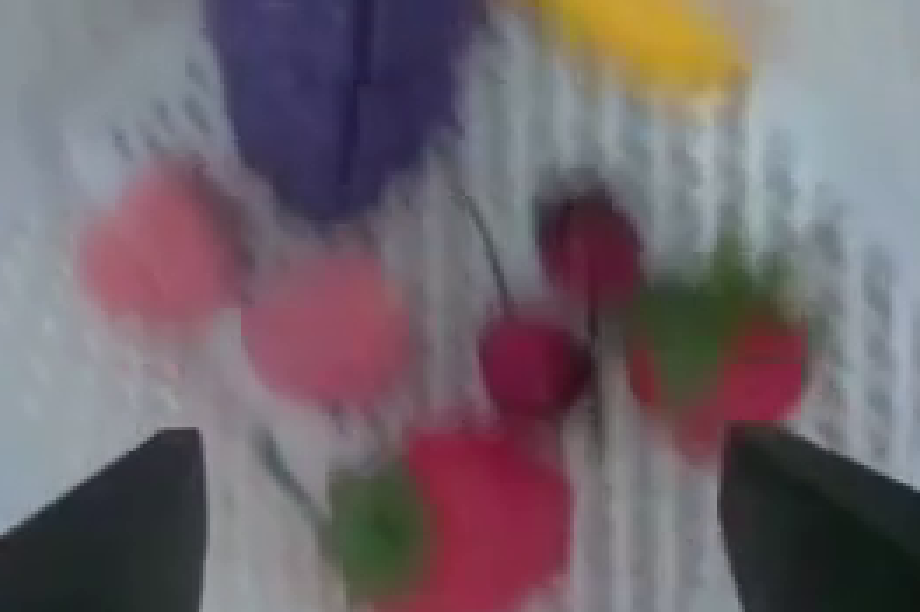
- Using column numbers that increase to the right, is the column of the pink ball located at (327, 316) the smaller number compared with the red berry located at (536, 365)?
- yes
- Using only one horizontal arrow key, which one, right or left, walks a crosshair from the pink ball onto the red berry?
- right
